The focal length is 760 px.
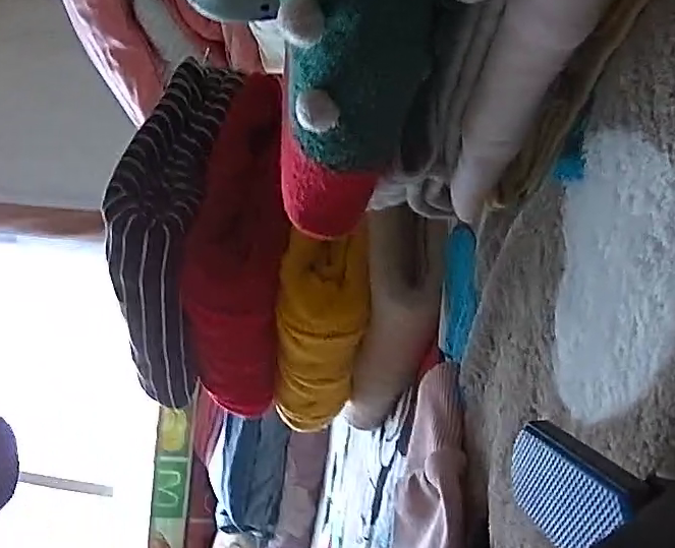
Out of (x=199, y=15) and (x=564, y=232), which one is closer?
(x=564, y=232)

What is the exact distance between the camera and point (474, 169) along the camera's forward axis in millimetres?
245

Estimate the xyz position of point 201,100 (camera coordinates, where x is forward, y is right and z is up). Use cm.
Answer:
(47.1, -8.6, 11.1)

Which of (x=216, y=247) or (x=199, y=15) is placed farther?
(x=199, y=15)

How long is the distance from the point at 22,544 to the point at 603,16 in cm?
228.6

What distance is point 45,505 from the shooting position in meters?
2.040

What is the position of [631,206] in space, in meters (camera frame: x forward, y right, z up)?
(0.165, 0.068, 0.015)

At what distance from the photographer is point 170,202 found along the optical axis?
413 millimetres

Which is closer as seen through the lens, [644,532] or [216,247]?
[644,532]

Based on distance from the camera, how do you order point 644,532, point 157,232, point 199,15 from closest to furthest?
1. point 644,532
2. point 157,232
3. point 199,15

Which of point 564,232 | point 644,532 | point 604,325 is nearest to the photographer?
point 644,532

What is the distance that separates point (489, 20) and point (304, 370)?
30.8cm

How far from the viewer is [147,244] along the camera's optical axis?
417mm

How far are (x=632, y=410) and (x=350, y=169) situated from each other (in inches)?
4.55

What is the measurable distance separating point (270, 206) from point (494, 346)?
205 mm

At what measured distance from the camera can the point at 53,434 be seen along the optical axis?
2.055 m

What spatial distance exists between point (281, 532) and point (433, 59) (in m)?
1.385

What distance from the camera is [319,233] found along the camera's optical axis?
0.861 ft

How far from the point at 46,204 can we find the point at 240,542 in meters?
1.037

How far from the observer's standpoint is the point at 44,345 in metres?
2.051

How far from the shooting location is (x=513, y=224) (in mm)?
260

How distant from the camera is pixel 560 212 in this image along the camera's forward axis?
208 mm

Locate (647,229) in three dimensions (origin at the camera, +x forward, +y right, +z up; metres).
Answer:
(0.158, 0.068, 0.009)
